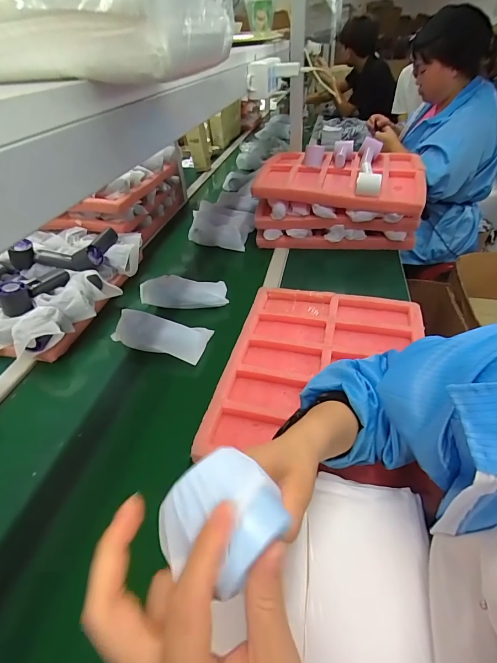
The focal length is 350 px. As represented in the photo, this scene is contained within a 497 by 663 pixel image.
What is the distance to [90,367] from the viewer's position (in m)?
0.776

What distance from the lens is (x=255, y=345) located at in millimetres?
669

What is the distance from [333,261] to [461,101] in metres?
0.845

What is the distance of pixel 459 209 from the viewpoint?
139.0cm

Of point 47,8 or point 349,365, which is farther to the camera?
point 349,365

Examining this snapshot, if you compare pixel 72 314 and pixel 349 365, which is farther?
pixel 72 314

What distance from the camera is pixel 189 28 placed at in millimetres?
201

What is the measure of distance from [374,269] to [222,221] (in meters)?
0.485

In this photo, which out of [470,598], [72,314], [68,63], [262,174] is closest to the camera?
[68,63]

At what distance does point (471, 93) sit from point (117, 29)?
1516 mm

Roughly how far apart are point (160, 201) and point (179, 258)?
0.852ft

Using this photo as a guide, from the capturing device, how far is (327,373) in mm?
461

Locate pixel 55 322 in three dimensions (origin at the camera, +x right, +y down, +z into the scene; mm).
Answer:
(-388, -18, 699)

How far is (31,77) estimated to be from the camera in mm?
220

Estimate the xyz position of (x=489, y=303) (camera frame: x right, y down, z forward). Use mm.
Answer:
(994, -115, 1435)

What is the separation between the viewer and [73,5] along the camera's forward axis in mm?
180

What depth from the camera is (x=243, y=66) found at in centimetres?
56.4

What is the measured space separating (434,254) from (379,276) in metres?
0.575

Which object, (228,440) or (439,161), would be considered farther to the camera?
(439,161)

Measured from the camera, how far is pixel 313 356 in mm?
640

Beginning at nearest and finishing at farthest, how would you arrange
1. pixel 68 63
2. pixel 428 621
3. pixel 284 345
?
pixel 68 63 < pixel 428 621 < pixel 284 345

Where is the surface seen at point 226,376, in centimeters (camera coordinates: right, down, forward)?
(-3.8, 7.7, 59.8)

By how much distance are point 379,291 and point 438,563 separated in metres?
0.789
